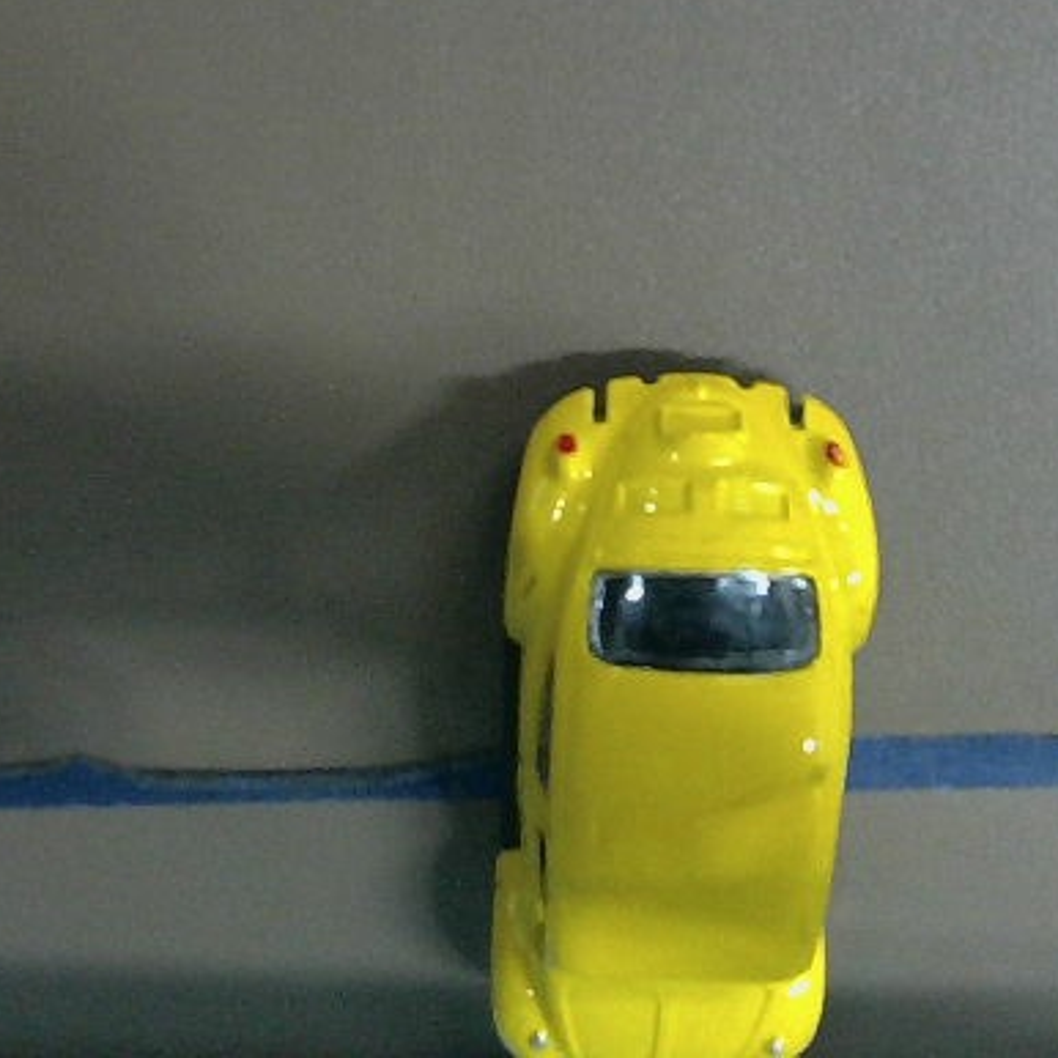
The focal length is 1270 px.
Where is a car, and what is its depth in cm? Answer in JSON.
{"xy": [694, 557], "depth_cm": 14.6}
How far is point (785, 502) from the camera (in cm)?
15.0
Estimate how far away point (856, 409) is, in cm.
17.0
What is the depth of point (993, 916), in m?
0.20
